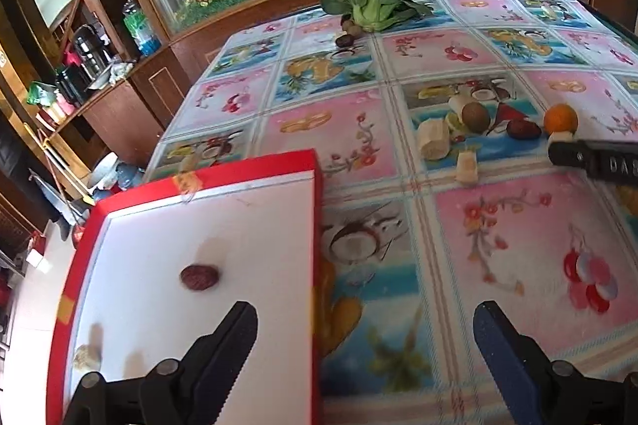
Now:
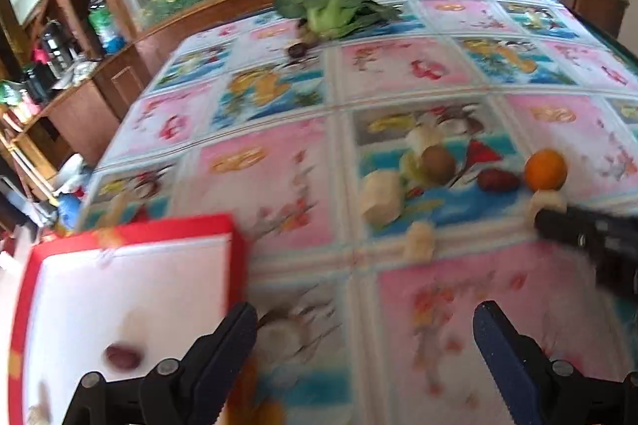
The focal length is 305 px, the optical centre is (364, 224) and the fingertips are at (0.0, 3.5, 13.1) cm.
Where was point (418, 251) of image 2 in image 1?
[467, 172]
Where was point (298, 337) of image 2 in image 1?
[372, 242]
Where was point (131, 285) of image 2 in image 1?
[207, 220]
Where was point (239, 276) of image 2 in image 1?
[319, 201]
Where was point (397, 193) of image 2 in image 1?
[446, 134]
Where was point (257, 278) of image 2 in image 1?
[333, 203]
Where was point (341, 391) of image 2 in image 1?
[410, 282]
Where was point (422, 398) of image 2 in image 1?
[479, 285]
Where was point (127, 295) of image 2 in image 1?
[204, 228]
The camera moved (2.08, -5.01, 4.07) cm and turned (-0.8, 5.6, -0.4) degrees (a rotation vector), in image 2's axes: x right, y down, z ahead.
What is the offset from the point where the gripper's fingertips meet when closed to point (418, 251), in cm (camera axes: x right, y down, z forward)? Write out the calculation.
Match in image 1: (467, 172)
Lens distortion: small
With the camera's turn undone = (467, 172) rotated by (0.8, -5.6, 0.4) degrees = (435, 170)
Parallax in y = 170 - 251 = -81 px
Pixels from centre = 170 - 224 = -54 px
Depth = (focal length × move down - pixels from centre × move ahead) / parallax = (305 × (-5.01) - (-54) × 4.07) / (-81) = (-1528.05 - (-219.78)) / (-81) = -1308.27 / (-81) = 16.2 cm
Right of the camera = (x - centre x) × depth / focal length = (418 - 364) × 16.2 / 305 = 2.9 cm
Down from the camera = (y - centre y) × depth / focal length = (251 - 224) × 16.2 / 305 = 1.4 cm
Offset = (right, down, depth) - fingertips = (2.9, 1.4, 16.2) - (0.0, 3.5, 13.1) = (2.9, -2.1, 3.1) cm
If I closed now, would that point be between the fingertips? no
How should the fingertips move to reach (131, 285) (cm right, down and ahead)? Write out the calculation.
Match in image 1: (207, 220)
Lens distortion: too large to triangulate
Depth by eye ≈ 16.5 cm
Right of the camera ≈ -16.3 cm
Down from the camera ≈ 4.3 cm
Offset = (right, down, depth) - fingertips = (-16.3, 4.3, 16.5) - (0.0, 3.5, 13.1) = (-16.3, 0.8, 3.4) cm
If I closed now, would that point be between the fingertips? no
